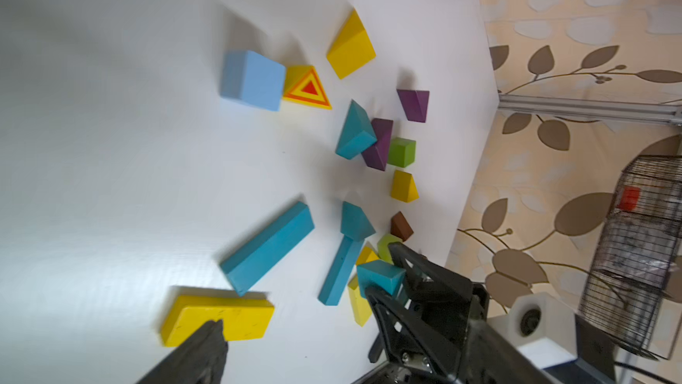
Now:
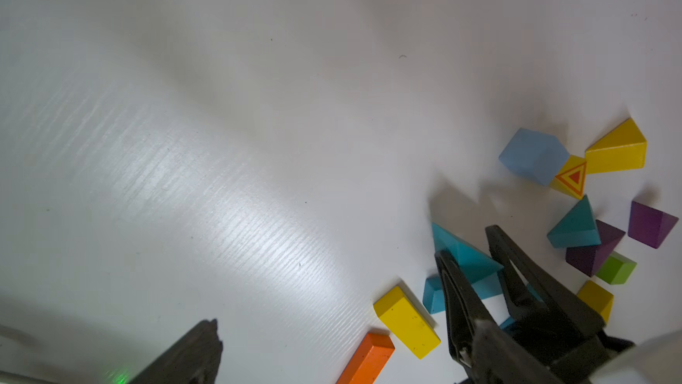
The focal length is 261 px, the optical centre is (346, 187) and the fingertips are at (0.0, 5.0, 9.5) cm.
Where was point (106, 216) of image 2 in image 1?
out of view
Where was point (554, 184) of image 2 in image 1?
[292, 103]
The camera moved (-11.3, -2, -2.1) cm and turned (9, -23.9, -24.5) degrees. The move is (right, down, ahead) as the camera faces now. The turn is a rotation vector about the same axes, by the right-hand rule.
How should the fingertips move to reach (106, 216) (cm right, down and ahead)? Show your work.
In image 1: out of view, so can't triangulate
Estimated depth: about 15.0 cm
Right of the camera: about -13.9 cm
Down from the camera: about 1.5 cm
From the fingertips = (right, down, depth) - fingertips = (-13.9, 1.5, 15.0) - (0.0, 5.0, 9.5) = (-13.9, -3.5, 5.5) cm
Between the fingers? no
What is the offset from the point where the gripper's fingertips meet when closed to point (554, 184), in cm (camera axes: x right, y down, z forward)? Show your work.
In image 1: (292, 103)
Lens distortion: small
Corrected for the turn = (292, 103) rotated by (-9, 23.9, 24.5) degrees = (430, 153)
Shift in x = 430 - 554 = -124 px
Pixels from centre = 430 - 346 = 84 px
Depth = (focal length * move right - pixels from centre * move ahead) / shift = (261 * (-11.3) - 84 * (-2.1)) / (-124) = (-2949.3 - (-176.4)) / (-124) = -2772.9 / (-124) = 22.4 cm
Right of the camera = (x - centre x) * depth / focal length = (554 - 346) * 22.4 / 261 = 17.9 cm
Down from the camera = (y - centre y) * depth / focal length = (184 - 187) * 22.4 / 261 = -0.3 cm
From the fingertips = (right, down, depth) - fingertips = (17.9, -0.3, 22.4) - (0.0, 5.0, 9.5) = (17.9, -5.3, 12.9) cm
Between the fingers? no
